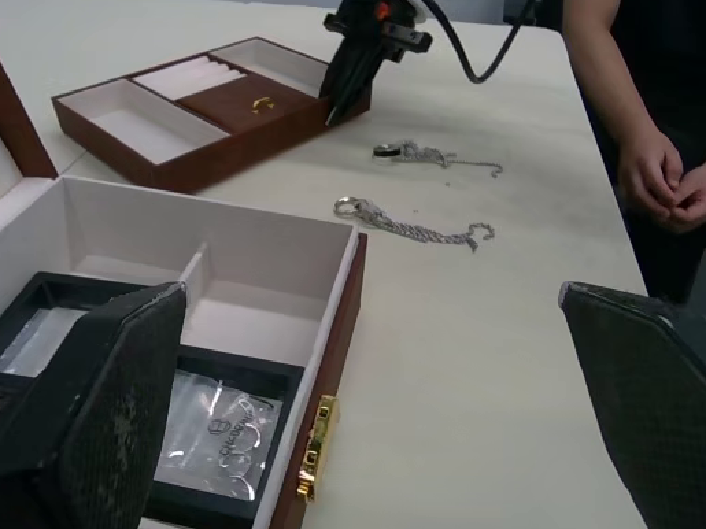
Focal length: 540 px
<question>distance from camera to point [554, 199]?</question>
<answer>about 388 mm</answer>
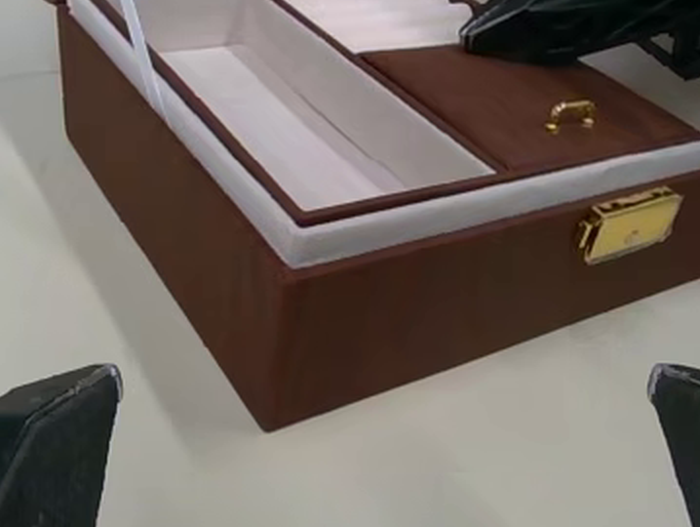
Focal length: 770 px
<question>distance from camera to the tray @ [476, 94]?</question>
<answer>about 236 mm</answer>
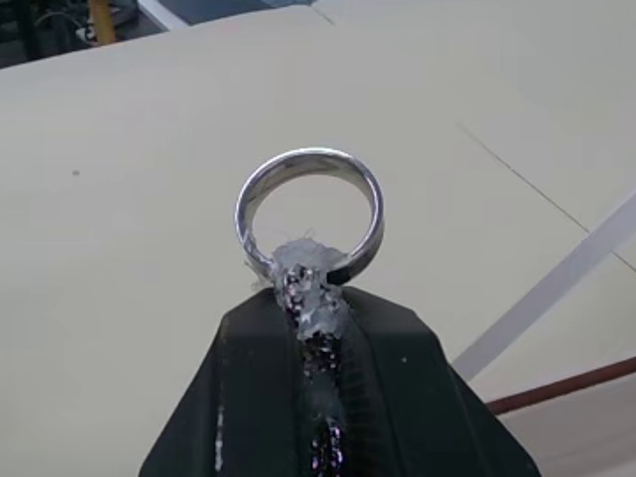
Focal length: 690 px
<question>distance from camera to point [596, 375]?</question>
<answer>about 174 mm</answer>
